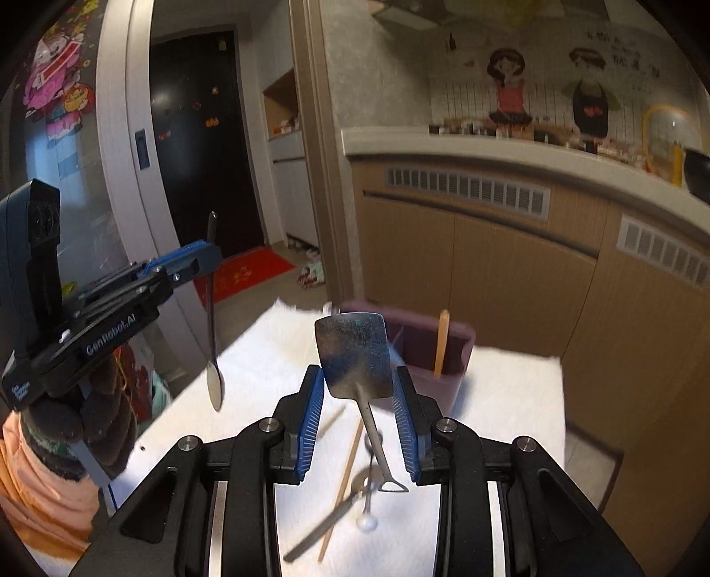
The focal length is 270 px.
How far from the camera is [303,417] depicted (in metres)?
0.083

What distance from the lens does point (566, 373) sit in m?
0.621

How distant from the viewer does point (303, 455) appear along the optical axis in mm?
73

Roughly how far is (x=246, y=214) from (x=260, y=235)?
254 millimetres

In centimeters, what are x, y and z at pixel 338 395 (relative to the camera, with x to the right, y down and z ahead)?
(-0.8, 4.3, 12.0)

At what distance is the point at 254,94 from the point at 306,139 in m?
1.416

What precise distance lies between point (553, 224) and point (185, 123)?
98.89 inches

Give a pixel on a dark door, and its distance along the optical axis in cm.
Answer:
[199, 147], 174.5 cm

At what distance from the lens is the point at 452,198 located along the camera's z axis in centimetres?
74.4

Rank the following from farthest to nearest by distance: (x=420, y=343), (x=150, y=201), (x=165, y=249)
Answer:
(x=165, y=249)
(x=150, y=201)
(x=420, y=343)

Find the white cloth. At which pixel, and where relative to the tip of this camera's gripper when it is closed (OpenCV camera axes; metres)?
(510, 399), offset (0.222, 0.106, 0.204)

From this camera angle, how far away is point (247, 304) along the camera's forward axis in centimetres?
164.6

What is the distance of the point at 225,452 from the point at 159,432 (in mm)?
417

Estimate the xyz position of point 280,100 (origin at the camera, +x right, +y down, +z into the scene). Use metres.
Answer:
(-0.638, -1.691, 1.786)

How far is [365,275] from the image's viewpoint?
4.333 feet

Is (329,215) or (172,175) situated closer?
(329,215)

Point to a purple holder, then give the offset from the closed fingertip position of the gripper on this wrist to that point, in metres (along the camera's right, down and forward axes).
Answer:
(425, 350), offset (0.092, 0.029, 0.224)

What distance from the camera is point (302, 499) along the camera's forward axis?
0.254 meters

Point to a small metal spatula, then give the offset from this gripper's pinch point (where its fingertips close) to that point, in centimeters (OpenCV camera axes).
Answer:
(355, 355), offset (-0.1, -1.2, -0.6)

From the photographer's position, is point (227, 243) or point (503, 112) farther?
point (227, 243)

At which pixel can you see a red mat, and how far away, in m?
[249, 270], 2.065 m

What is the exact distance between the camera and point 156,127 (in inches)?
56.34
